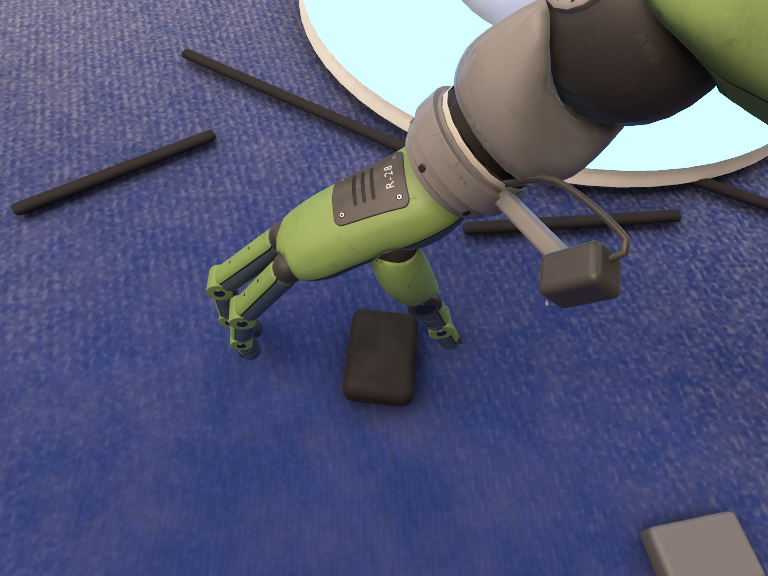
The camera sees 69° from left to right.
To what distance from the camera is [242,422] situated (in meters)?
0.38

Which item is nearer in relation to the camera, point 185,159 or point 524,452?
point 524,452

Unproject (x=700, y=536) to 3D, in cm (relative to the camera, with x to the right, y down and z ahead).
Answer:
(19.4, 15.2, 33.9)

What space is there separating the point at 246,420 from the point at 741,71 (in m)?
0.33

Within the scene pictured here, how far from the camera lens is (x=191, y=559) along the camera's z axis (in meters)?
0.33

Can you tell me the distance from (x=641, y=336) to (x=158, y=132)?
46.9cm

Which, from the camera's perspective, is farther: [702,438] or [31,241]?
[31,241]

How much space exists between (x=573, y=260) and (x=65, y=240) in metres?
0.42

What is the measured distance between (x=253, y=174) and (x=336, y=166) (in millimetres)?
77

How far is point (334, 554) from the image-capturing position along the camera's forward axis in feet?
1.11

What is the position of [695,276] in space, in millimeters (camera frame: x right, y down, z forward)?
(266, -10, 473)

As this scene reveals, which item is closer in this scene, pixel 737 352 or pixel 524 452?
pixel 524 452

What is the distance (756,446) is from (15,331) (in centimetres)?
54.0

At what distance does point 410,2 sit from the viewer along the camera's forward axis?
624mm

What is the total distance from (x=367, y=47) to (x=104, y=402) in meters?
0.42

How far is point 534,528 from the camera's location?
353 mm

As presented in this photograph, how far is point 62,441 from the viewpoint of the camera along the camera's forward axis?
1.198ft

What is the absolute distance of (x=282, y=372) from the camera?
15.81 inches

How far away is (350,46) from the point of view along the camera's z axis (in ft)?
1.87

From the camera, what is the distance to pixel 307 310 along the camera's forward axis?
0.43 meters

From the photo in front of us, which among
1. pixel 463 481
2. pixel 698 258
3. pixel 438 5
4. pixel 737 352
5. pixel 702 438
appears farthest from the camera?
pixel 438 5

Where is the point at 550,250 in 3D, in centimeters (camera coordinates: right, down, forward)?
(6.5, -1.5, 21.7)

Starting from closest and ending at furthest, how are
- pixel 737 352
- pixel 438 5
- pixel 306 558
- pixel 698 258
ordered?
pixel 306 558 < pixel 737 352 < pixel 698 258 < pixel 438 5
